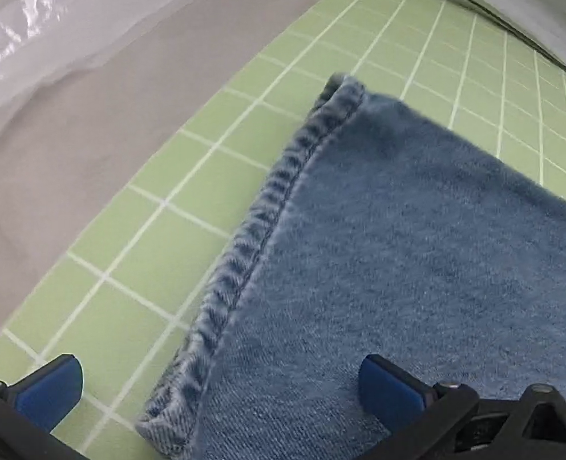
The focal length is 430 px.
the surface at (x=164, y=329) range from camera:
171 millimeters.
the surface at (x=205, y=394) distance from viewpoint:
150 millimeters.
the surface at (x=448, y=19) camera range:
373 millimeters.
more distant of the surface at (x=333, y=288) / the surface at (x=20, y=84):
The surface at (x=20, y=84).
